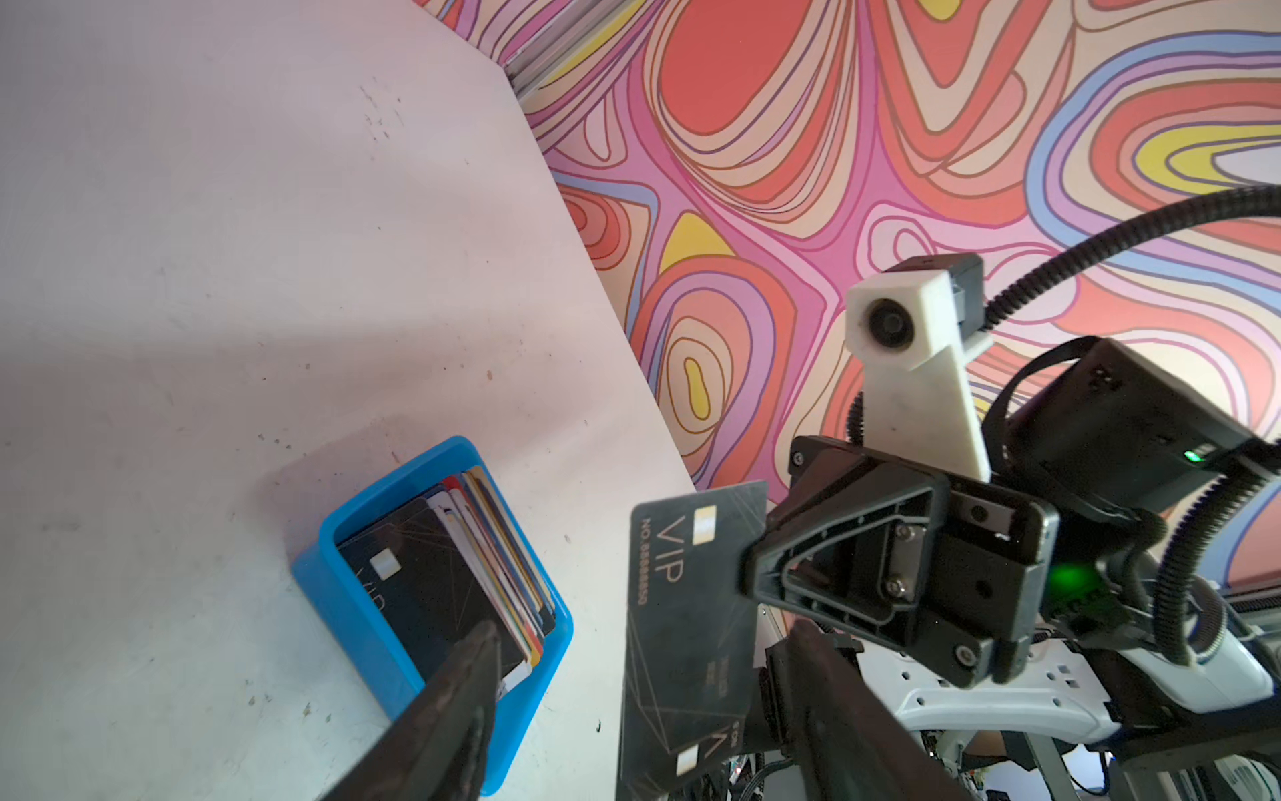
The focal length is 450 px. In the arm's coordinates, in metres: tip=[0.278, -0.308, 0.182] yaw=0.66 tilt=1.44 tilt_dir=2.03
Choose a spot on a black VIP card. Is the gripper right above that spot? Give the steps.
Black VIP card: at (691, 619)
Spot straight below the gripper: (214, 775)
Gap right in the picture: about 0.046 m
Gap up in the picture: about 0.027 m
Picture right, in the arm's axes = (cos(yaw), sin(yaw)) = (cos(0.66), sin(0.66)) = (0.790, 0.613)
Picture up, in the arm's axes = (-sin(yaw), cos(yaw)) = (-0.613, 0.790)
Move = gap right * picture right + gap up * picture up = 0.046 * (0.790, 0.613) + 0.027 * (-0.613, 0.790) = (0.020, 0.050) m
New position = tip + move = (0.278, -0.308) + (0.020, 0.050) = (0.298, -0.258) m
Distance to move = sqrt(0.020^2 + 0.050^2) = 0.054 m
Lined up (within 0.02 m)? 0.054 >= 0.02, so no
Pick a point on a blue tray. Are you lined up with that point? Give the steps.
Blue tray: at (326, 579)
Spot straight below the gripper: (214, 775)
Gap right in the picture: about -0.010 m, after correcting for the viewing angle (in raw pixels, the point is right of the landing spot)
Gap up in the picture: about 0.053 m
Picture right, in the arm's axes = (cos(yaw), sin(yaw)) = (cos(0.66), sin(0.66)) = (0.790, 0.613)
Picture up, in the arm's axes = (-sin(yaw), cos(yaw)) = (-0.613, 0.790)
Move = gap right * picture right + gap up * picture up = -0.010 * (0.790, 0.613) + 0.053 * (-0.613, 0.790) = (-0.040, 0.036) m
New position = tip + move = (0.278, -0.308) + (-0.040, 0.036) = (0.238, -0.272) m
Distance to move = sqrt((-0.040)^2 + 0.036^2) = 0.054 m
Lined up (within 0.02 m)? 0.054 >= 0.02, so no
